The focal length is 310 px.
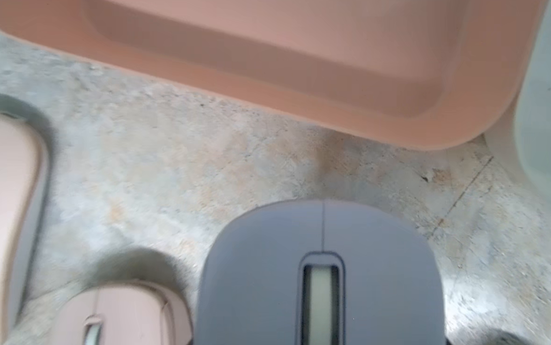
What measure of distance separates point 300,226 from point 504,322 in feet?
0.403

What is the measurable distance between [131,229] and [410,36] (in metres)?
0.151

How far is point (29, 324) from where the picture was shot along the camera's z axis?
7.09 inches

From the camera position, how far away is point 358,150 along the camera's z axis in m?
0.135

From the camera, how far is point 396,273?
0.071 metres

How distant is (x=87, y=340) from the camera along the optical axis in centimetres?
14.2

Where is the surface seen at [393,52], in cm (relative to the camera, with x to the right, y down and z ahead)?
(5.0, -4.7, 12.5)

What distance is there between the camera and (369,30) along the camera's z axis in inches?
4.97

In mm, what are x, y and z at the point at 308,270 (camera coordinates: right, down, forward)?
(8, 21, 72)

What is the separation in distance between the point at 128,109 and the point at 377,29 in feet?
0.384

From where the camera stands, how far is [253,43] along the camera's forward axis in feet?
0.449

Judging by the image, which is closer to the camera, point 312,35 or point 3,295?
point 312,35

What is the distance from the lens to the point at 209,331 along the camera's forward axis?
0.073 metres

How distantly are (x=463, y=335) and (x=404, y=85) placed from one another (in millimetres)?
107

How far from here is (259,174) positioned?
0.146 metres

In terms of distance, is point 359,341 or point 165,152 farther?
point 165,152

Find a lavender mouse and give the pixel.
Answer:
[261, 271]

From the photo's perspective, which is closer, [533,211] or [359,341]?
[359,341]
